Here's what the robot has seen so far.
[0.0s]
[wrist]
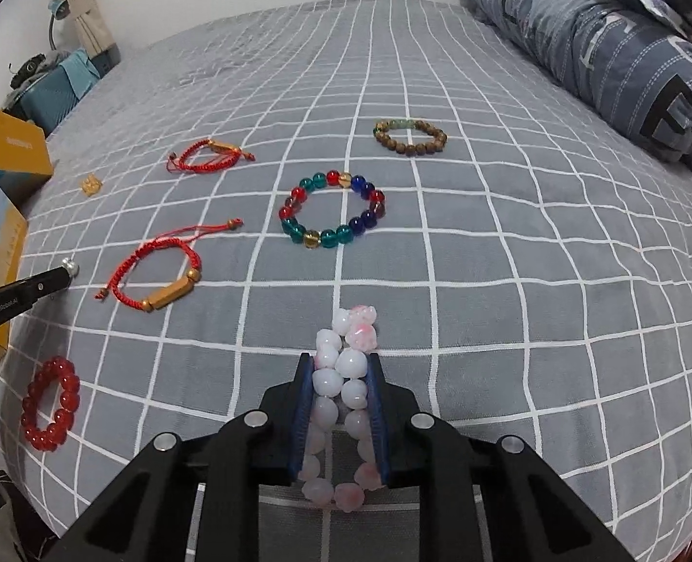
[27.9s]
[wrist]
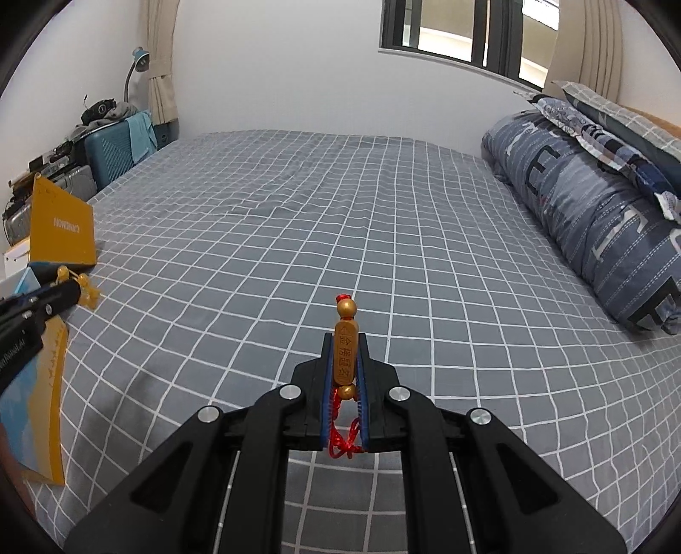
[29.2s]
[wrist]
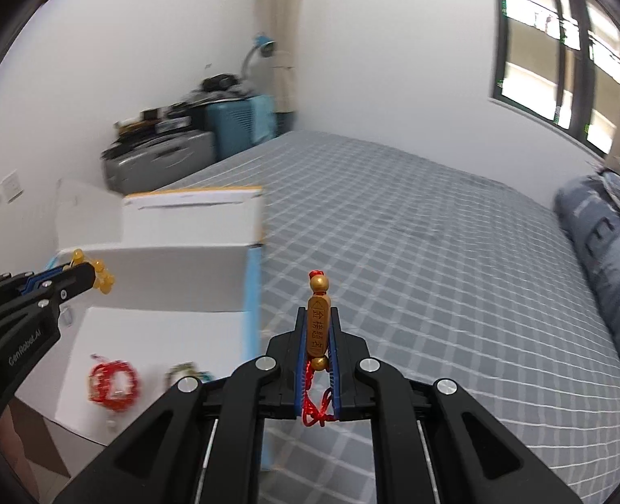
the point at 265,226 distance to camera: 569 millimeters
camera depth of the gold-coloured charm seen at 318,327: 96 millimeters
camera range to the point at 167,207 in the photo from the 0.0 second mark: 203 millimeters
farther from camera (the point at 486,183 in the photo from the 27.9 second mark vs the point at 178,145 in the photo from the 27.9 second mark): The point at 178,145 in the photo from the 27.9 second mark
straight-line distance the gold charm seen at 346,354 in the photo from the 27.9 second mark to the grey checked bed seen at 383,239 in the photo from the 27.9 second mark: 393 millimeters
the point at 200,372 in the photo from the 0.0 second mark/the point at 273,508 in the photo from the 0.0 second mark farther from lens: The point at 200,372 in the photo from the 0.0 second mark
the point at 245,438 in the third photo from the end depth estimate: 62 millimeters
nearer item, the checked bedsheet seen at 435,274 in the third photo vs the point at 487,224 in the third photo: The checked bedsheet seen at 435,274 in the third photo
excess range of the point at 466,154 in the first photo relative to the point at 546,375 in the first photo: 91 millimeters
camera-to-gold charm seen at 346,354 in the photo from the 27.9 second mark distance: 95 millimeters
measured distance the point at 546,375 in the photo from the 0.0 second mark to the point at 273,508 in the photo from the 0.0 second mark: 144 millimeters
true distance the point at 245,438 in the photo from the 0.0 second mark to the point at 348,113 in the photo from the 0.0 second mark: 290 millimeters
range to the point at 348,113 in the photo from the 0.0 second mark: 264 millimeters
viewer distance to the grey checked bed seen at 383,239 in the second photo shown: 470 millimeters
